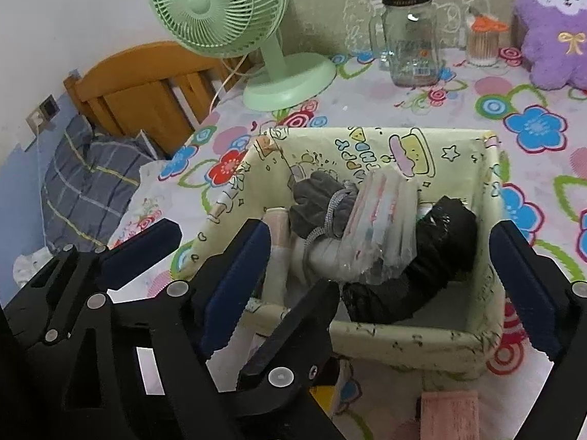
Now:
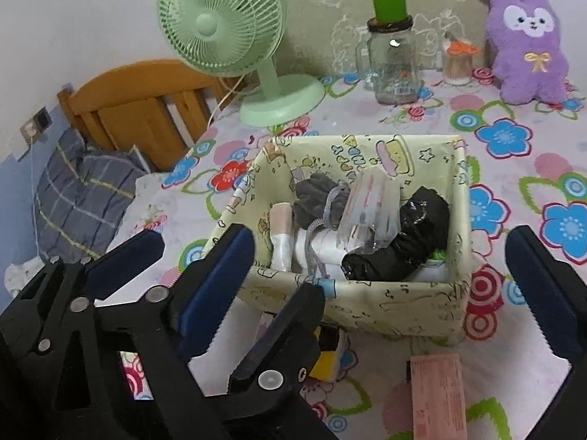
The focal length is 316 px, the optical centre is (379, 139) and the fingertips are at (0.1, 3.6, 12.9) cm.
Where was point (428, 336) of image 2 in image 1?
[444, 370]
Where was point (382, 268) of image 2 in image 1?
[390, 300]
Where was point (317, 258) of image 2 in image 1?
[317, 274]
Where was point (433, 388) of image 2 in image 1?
[445, 429]
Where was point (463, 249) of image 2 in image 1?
[495, 287]
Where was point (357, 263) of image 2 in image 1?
[360, 294]
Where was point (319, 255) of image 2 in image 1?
[320, 272]
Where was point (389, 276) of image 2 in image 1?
[399, 309]
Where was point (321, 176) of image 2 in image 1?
[323, 176]
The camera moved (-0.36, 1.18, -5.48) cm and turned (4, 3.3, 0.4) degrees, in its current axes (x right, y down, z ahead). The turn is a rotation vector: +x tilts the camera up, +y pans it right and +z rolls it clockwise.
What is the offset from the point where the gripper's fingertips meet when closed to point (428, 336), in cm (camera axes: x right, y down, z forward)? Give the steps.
Same point in image 1: (444, 370)
Lens distortion: too large to triangulate
Depth ≈ 22.6 cm
Right of the camera ≈ 4.1 cm
Down from the camera ≈ 16.6 cm
From the fingertips = (right, down, depth) − fingertips = (4.1, 16.6, 22.6) − (0.1, 3.6, 12.9) = (4.0, 13.0, 9.7) cm
Between the fingers? no
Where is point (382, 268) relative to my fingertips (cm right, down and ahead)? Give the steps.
Same point in image 1: (390, 300)
Lens distortion: too large to triangulate
Depth ≈ 21.2 cm
Right of the camera ≈ 0.2 cm
Down from the camera ≈ 9.1 cm
From the fingertips = (right, down, depth) − fingertips = (0.2, 9.1, 21.2) − (0.1, 3.6, 12.9) = (0.1, 5.5, 8.3) cm
Between the fingers? no
